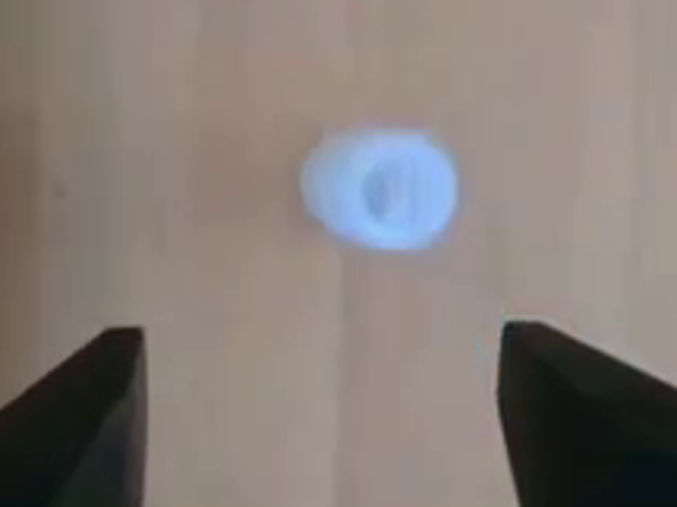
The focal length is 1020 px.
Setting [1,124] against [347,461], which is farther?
[347,461]

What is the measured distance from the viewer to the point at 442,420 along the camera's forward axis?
0.338 meters

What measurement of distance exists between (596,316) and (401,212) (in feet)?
0.356

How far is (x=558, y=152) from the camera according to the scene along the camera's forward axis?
1.103 ft

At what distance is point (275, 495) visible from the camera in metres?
0.330

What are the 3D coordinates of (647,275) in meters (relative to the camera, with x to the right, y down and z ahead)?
(0.099, 0.007, 0.346)

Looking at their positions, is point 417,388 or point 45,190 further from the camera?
point 417,388

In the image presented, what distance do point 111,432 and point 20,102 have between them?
0.235 meters

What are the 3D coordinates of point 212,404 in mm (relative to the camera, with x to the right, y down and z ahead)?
(-41, 48, 323)

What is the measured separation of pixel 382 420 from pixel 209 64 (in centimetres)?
12.6

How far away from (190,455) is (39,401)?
0.805 feet

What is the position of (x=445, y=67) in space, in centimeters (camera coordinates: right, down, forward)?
(3.3, -5.9, 32.6)

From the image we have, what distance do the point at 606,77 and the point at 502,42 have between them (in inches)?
1.42

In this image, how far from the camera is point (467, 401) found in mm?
339

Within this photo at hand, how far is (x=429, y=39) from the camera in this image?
324 millimetres

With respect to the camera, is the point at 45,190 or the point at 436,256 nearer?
the point at 45,190

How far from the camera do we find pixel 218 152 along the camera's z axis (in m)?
0.315

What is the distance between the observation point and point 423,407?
0.337 metres

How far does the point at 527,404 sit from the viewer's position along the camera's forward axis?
103mm

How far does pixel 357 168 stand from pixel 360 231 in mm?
17

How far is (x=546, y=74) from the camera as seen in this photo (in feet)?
1.091
